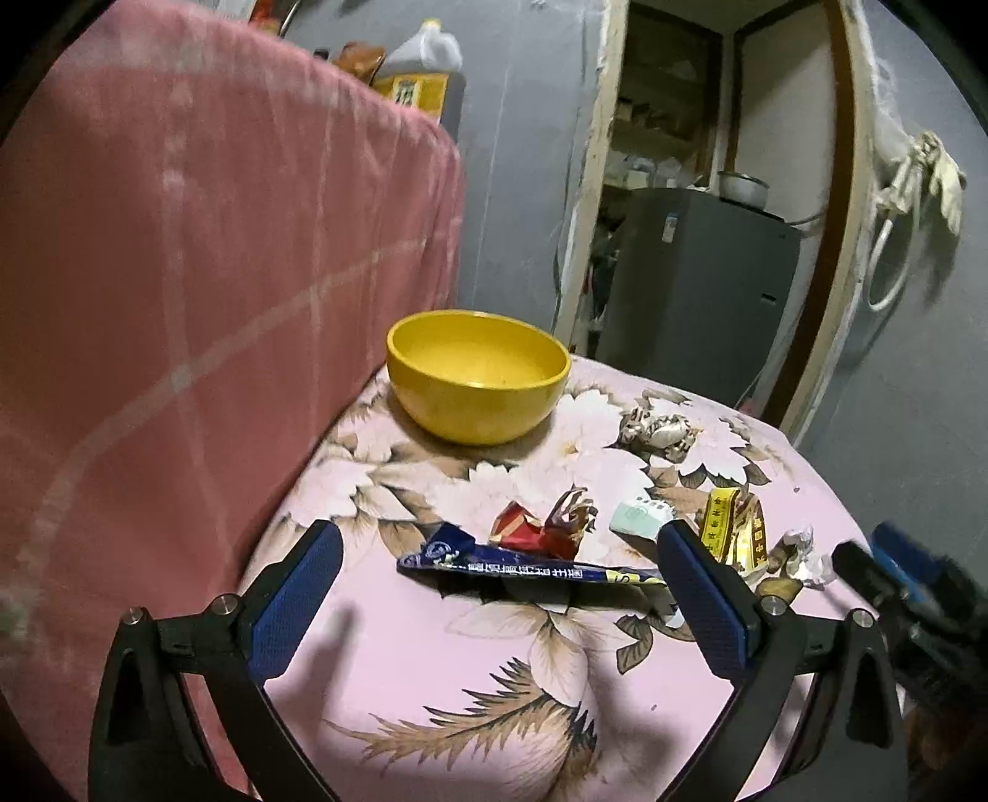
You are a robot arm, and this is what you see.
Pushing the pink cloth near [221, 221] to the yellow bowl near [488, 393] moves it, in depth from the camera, farther
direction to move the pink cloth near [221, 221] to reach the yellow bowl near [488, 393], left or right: right
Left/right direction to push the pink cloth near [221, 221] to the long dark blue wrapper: right.
